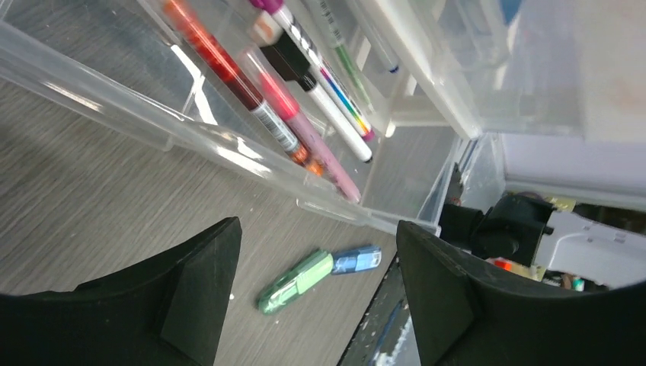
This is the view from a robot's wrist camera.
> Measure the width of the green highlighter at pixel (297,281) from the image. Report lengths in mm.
25 millimeters.
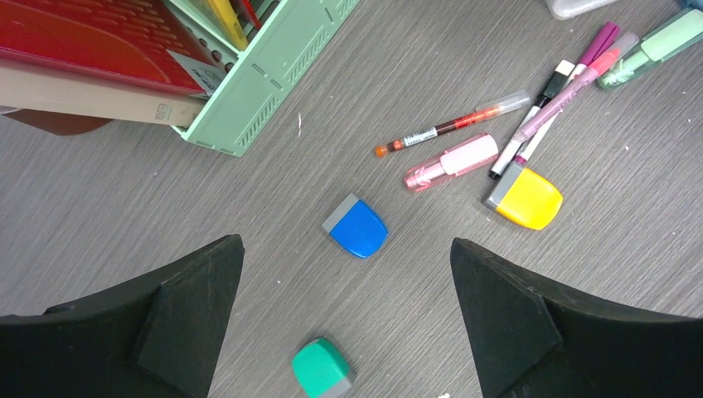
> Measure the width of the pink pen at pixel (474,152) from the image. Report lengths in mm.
24 millimeters.
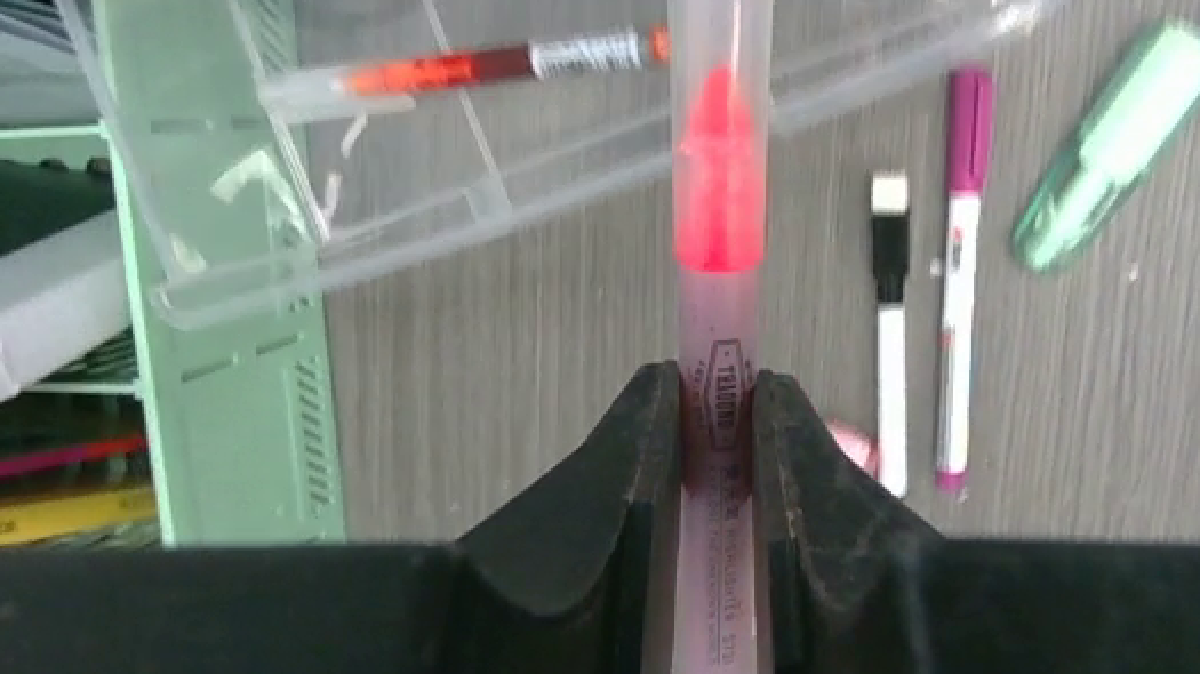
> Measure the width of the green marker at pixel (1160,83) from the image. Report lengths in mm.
24 millimeters.
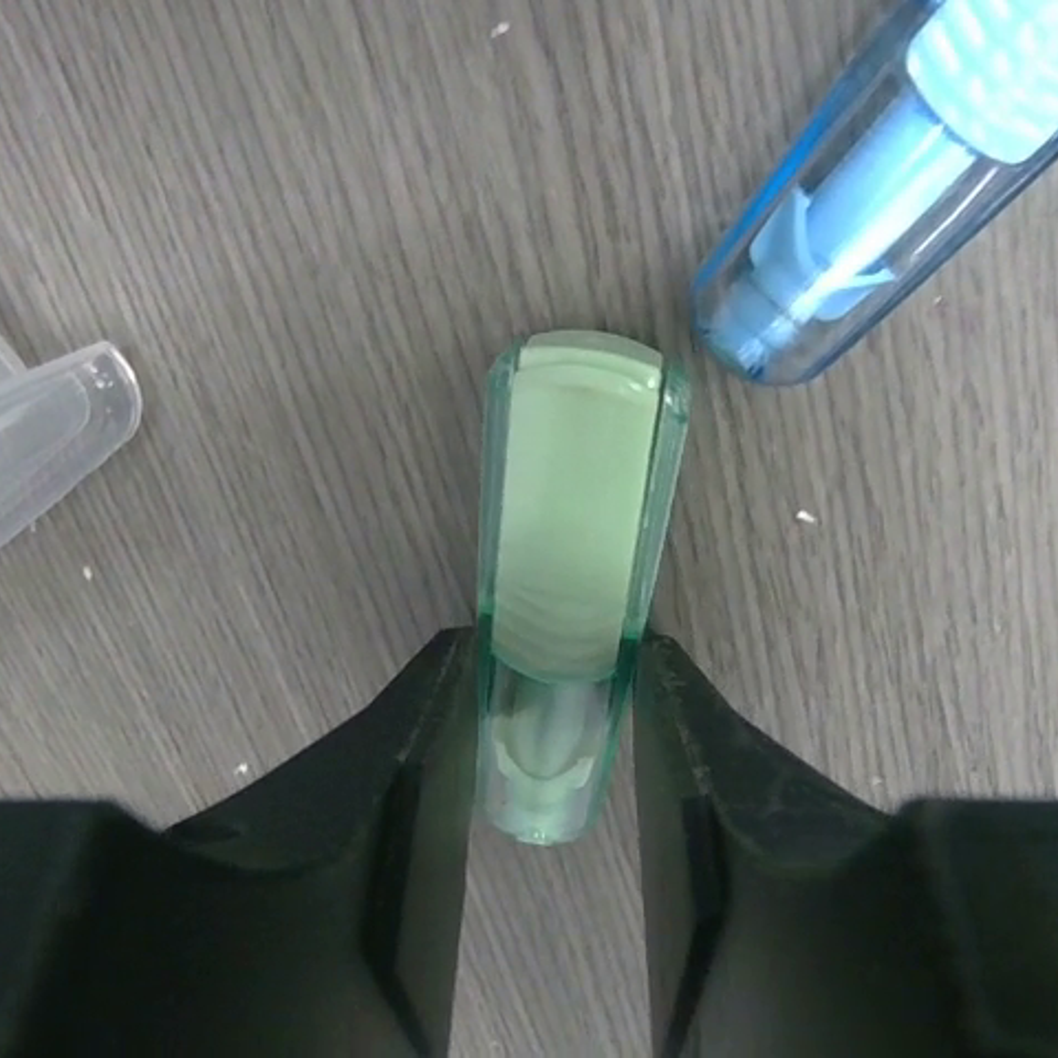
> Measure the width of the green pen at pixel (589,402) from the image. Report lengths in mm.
24 millimeters.
